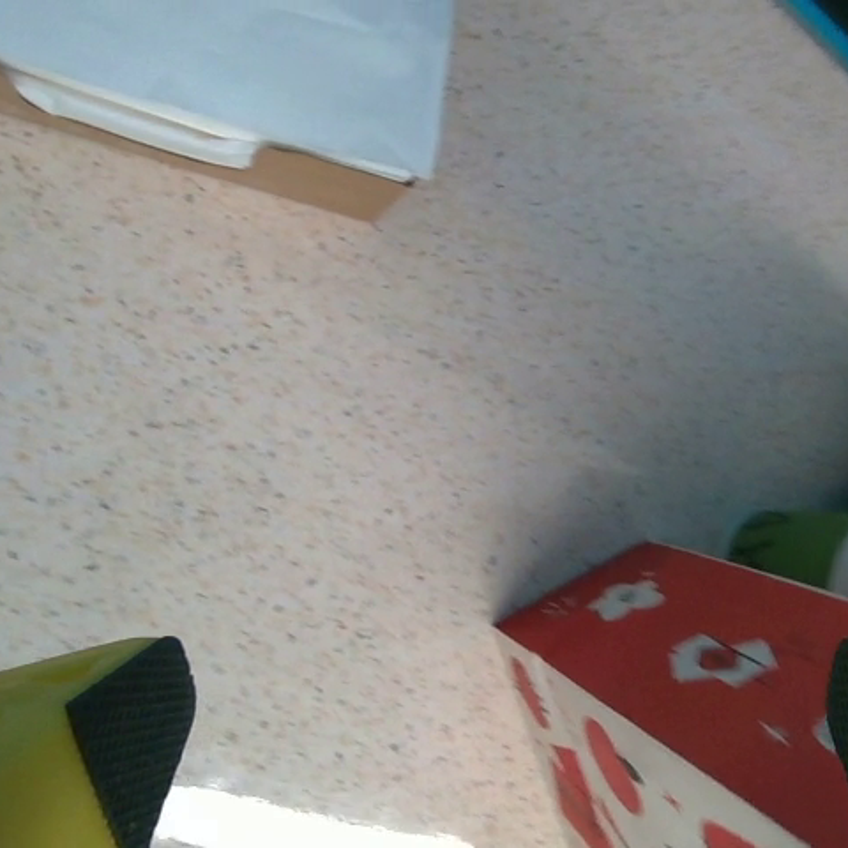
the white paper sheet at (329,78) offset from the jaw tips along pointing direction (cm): 23
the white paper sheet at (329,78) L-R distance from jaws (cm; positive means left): 7
